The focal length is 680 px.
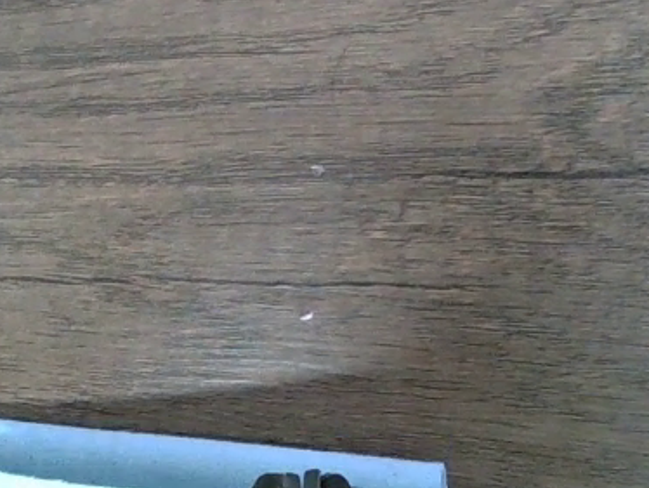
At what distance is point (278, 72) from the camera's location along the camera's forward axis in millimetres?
131

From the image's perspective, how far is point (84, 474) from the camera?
0.442 feet

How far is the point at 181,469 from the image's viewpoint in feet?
0.429

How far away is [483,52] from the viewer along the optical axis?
123 mm

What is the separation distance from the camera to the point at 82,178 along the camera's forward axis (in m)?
0.140

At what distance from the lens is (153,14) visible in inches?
5.40

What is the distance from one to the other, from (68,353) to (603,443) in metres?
0.105

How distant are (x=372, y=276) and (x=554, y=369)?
3.6cm

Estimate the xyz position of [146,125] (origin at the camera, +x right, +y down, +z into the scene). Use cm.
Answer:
(-3.6, -2.4, 13.7)

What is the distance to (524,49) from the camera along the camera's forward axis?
0.122m

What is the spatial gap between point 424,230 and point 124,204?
61 mm

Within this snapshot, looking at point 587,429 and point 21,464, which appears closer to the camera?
point 587,429

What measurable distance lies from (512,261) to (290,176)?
1.72 inches

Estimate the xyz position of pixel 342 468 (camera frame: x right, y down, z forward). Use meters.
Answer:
(0.003, 0.042, 0.125)

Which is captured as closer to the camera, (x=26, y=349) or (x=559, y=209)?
(x=559, y=209)

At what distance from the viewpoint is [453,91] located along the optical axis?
124 millimetres

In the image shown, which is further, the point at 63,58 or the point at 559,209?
the point at 63,58

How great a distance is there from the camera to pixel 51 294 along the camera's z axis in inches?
5.53

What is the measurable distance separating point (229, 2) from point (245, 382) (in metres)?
0.075

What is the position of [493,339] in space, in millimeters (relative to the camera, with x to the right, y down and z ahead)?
(30, 17, 121)

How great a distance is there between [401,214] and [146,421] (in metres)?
0.066
